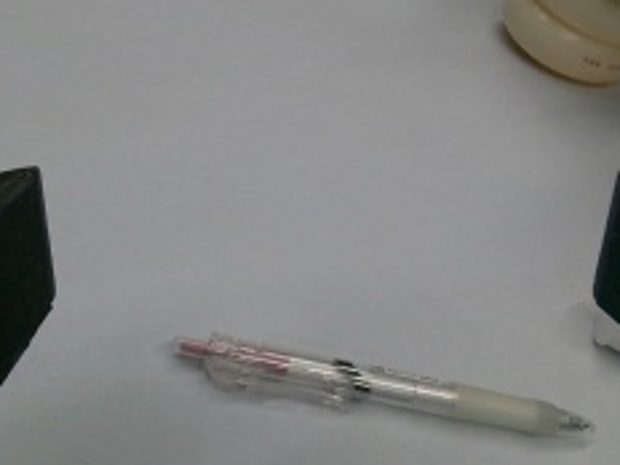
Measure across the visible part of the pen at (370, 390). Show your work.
Physical size ≈ 15.1 cm
Endpoints: (180, 353), (589, 433)
Size in the image = √((589 - 180)² + (433 - 353)²) = 417 px
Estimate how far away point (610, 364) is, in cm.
23.5
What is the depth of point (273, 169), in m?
0.271
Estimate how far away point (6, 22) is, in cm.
30.3
